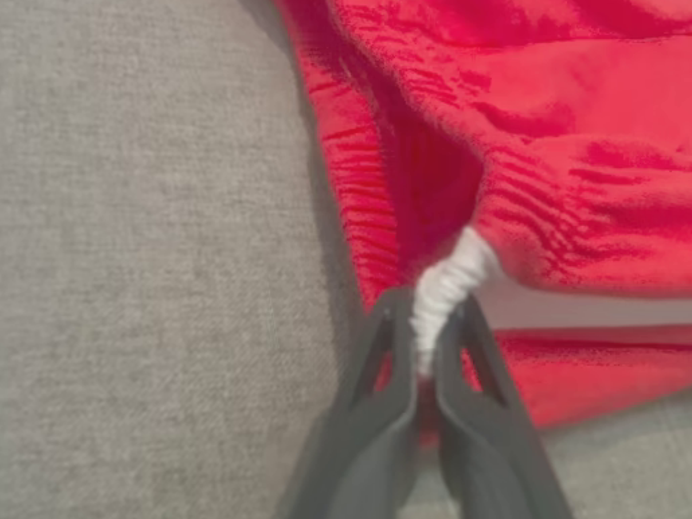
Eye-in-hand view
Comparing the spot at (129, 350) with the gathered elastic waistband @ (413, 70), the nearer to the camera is the spot at (129, 350).
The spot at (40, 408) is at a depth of 0.115 metres.
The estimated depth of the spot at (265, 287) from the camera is 0.139 metres.
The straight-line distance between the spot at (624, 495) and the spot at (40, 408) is 0.115 metres.
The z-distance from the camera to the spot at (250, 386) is 0.126 metres.
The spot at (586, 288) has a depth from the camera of 0.133 metres.
